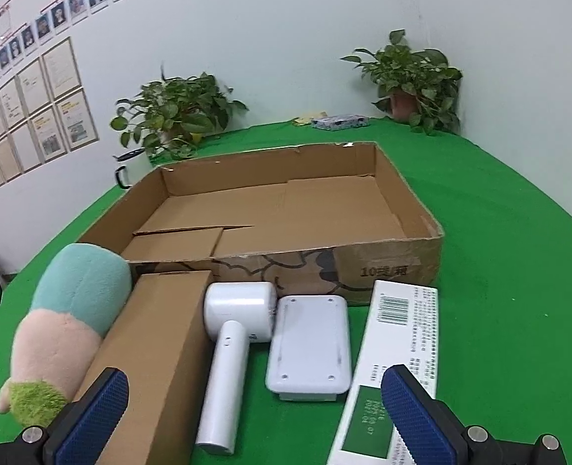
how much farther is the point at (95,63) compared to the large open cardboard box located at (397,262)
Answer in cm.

84.6 centimeters.

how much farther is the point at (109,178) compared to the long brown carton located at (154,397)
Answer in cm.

129.1 centimeters.

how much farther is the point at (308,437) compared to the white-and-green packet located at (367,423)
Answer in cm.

2.9 centimeters.

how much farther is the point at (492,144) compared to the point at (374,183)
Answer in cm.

15.3 centimeters.

